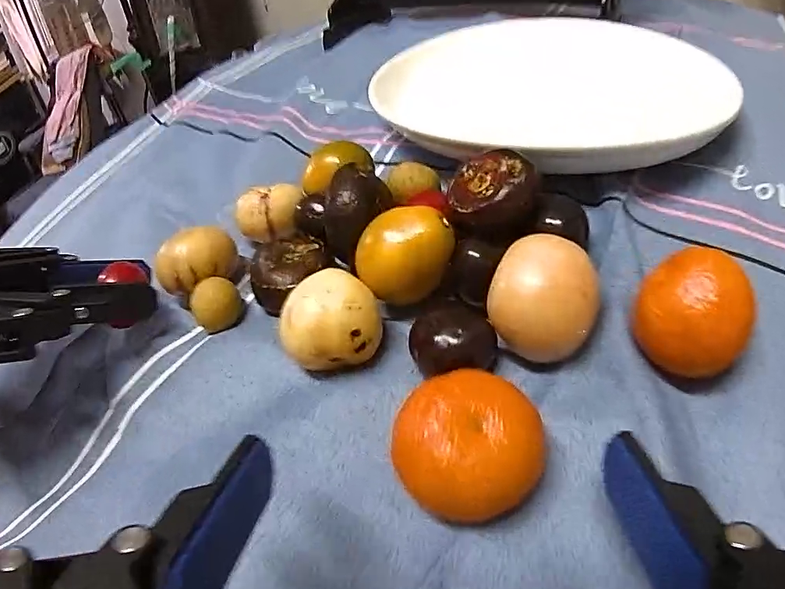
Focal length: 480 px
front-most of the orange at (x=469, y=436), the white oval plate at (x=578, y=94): orange
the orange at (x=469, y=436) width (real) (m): 0.04
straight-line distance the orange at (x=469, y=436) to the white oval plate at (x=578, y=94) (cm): 28
